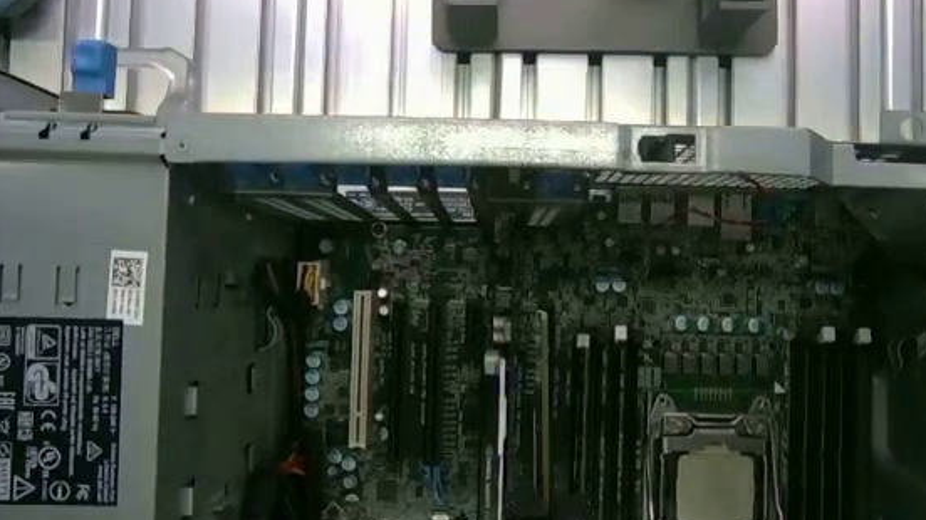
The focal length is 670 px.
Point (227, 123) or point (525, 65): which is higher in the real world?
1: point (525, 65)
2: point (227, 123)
2

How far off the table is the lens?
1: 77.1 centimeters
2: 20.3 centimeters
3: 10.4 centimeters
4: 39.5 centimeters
4

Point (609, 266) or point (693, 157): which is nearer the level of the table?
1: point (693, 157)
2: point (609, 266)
2

